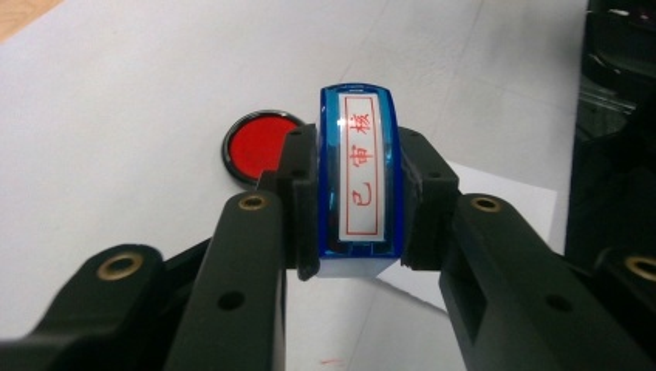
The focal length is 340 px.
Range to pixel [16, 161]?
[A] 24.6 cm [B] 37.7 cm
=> [A]
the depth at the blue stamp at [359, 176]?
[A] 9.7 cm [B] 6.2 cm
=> [A]
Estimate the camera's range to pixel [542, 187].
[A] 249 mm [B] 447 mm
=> [A]
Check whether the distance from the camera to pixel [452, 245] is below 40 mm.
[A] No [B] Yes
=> [A]
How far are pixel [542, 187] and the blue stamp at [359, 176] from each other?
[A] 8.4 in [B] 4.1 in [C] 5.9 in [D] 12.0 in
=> [A]
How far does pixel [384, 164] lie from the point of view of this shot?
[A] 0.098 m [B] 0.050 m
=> [A]
